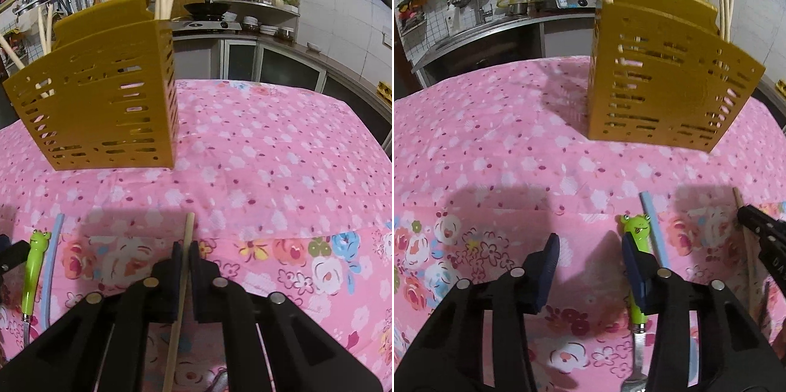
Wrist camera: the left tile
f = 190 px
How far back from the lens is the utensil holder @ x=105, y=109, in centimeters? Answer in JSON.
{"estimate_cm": 11.9}

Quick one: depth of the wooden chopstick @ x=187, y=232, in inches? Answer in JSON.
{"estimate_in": 5.3}

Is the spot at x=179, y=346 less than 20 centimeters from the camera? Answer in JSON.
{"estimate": true}

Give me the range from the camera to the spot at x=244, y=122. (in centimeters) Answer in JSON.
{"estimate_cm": 21.4}

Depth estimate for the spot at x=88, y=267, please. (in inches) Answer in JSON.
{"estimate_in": 4.7}

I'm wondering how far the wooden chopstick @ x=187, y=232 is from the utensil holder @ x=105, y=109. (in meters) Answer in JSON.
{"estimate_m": 0.114}

